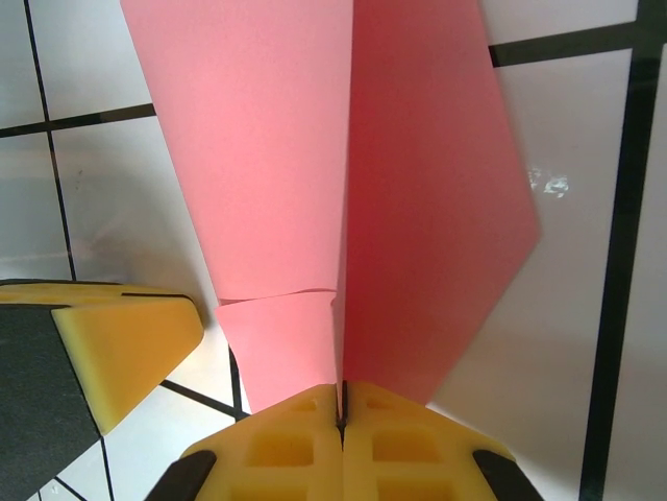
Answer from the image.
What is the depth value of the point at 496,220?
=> 81mm
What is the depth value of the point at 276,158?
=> 106mm
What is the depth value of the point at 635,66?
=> 65mm
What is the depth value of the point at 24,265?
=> 212mm
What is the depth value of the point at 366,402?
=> 80mm
